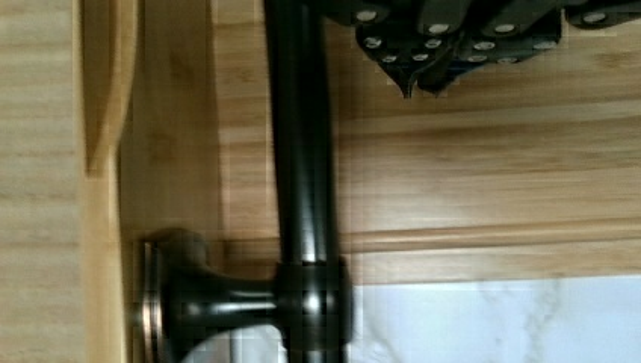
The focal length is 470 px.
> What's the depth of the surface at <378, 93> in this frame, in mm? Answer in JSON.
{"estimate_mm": 224}
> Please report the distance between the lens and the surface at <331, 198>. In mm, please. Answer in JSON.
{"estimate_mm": 164}
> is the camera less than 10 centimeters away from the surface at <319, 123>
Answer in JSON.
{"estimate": false}
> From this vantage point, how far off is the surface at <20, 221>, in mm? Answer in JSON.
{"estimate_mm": 239}
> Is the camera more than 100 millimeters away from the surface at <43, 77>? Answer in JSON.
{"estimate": true}
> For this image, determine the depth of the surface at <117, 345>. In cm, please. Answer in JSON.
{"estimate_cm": 13.3}
